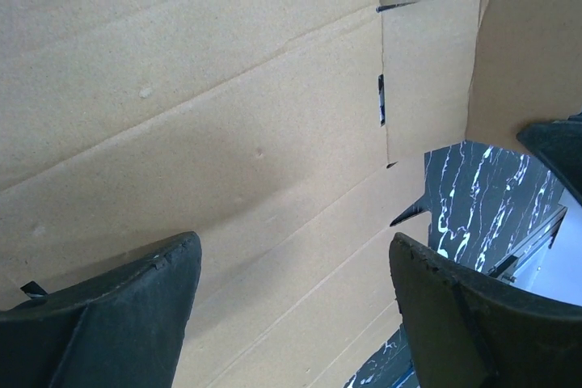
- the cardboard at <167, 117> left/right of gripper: left
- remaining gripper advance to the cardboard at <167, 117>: 2.0 cm
